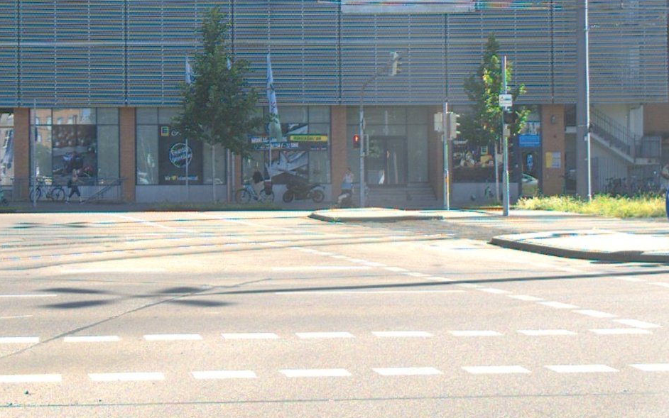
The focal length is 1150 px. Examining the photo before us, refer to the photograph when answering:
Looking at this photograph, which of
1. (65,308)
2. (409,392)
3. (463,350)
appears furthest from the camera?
(65,308)

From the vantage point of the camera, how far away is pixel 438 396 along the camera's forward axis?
7.72 m

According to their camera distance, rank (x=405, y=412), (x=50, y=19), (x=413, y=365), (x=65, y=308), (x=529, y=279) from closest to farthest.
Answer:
1. (x=405, y=412)
2. (x=413, y=365)
3. (x=65, y=308)
4. (x=529, y=279)
5. (x=50, y=19)

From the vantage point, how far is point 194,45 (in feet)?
187

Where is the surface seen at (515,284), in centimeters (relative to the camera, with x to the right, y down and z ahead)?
(222, 89, 1452)

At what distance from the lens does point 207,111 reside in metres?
48.1

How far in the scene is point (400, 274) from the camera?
15.7 metres

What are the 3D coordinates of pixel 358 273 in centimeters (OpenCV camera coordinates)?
(32, 84, 1575)

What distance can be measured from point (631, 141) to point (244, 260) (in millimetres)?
49036

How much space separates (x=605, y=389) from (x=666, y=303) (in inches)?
198

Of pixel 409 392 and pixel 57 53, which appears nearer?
pixel 409 392

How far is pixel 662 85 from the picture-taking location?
215 feet

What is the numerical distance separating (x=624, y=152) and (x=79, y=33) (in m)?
28.4

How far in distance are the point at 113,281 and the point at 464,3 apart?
151ft

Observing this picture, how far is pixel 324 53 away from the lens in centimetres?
5763

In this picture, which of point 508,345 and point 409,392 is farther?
point 508,345

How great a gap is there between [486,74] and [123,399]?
143ft

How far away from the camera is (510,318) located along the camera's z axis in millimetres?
11490

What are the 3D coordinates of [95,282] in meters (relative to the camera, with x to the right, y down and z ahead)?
(-3.01, 0.88, 14.28)

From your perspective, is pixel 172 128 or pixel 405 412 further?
pixel 172 128

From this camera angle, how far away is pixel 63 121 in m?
57.1

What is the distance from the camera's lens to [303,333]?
1012 centimetres

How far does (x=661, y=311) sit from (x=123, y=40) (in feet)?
155
